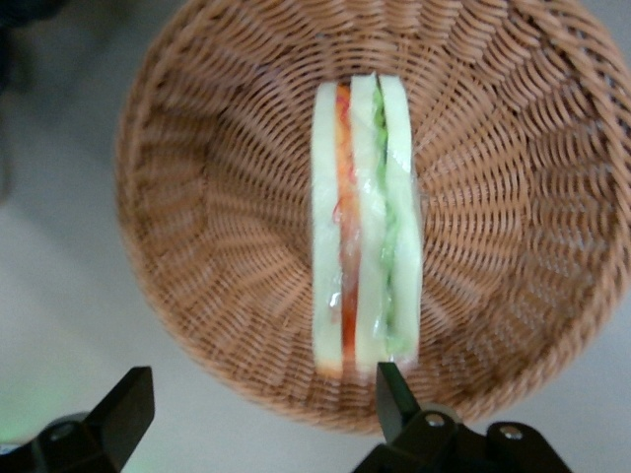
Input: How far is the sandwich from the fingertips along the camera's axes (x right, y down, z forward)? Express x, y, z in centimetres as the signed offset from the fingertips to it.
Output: 3.4, -5.9, 1.1
